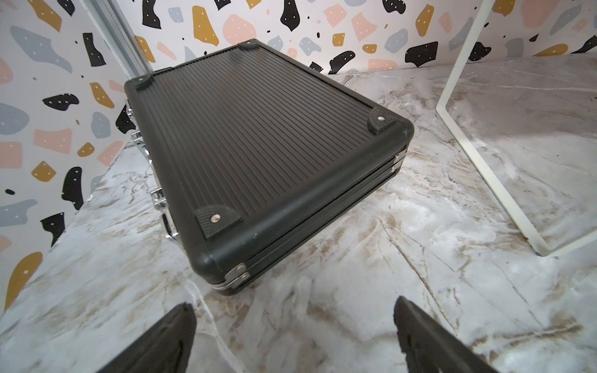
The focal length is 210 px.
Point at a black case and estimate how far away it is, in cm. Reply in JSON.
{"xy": [270, 146], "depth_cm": 17.4}
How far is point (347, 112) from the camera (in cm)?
20.0
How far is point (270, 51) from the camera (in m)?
0.30
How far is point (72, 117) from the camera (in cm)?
29.6
